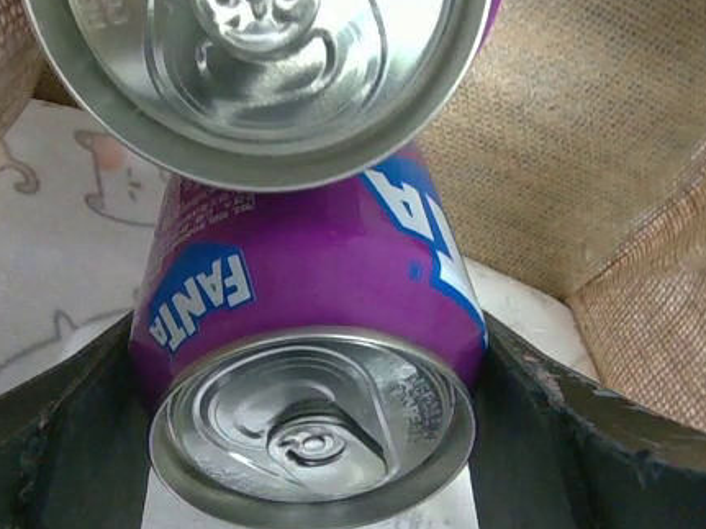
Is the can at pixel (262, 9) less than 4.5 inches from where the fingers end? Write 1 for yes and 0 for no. 1
